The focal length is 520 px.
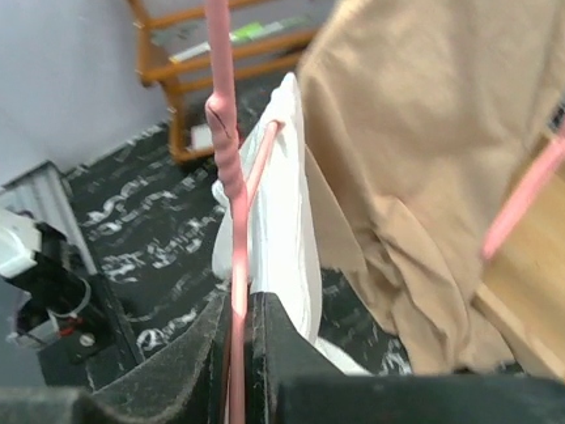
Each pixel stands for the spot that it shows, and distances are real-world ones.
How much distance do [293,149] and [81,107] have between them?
2.558 ft

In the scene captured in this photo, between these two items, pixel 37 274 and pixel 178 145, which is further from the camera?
pixel 178 145

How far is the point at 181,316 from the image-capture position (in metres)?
0.703

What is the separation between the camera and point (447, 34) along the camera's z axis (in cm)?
47.2

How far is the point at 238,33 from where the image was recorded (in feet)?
2.510

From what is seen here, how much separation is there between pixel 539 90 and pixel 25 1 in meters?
0.697

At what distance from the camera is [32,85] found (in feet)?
2.721

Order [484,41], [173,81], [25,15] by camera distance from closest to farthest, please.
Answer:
[484,41] → [25,15] → [173,81]

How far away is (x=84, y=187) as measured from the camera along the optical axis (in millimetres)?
887

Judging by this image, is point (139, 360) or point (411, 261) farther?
point (139, 360)

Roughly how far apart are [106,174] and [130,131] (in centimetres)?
9.8

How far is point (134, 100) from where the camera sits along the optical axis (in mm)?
936

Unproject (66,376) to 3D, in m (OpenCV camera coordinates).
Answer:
(-0.298, 0.226, 0.686)

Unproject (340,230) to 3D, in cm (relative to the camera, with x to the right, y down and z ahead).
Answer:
(5.7, 1.9, 51.1)

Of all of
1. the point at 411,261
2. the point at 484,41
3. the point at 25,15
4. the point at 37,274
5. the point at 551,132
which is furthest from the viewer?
the point at 25,15

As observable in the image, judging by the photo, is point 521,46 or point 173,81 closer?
point 521,46

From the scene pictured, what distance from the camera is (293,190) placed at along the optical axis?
0.698 feet

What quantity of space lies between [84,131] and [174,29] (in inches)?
10.32

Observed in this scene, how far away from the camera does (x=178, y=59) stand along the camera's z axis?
76.5 cm

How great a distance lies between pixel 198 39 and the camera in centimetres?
79.8

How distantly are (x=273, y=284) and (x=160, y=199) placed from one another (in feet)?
2.209

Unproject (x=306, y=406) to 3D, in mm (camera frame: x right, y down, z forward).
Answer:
(2, 15, 40)

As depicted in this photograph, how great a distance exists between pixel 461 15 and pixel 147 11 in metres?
0.524
